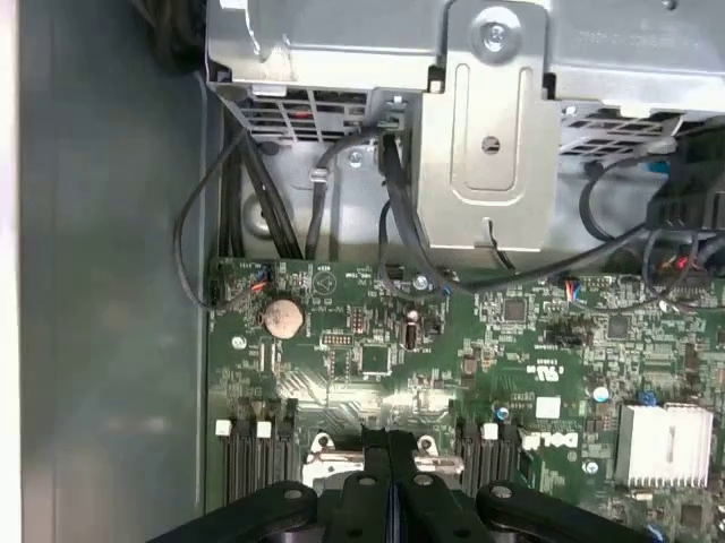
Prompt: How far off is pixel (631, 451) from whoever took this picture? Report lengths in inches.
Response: 9.4 in

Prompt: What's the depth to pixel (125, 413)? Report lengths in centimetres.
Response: 14.9 cm

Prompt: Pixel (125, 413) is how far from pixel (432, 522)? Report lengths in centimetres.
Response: 11.2 cm

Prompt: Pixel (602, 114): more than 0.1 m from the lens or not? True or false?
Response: true

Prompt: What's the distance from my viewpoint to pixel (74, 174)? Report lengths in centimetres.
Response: 11.5 cm

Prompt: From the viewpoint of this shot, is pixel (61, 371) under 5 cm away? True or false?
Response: false

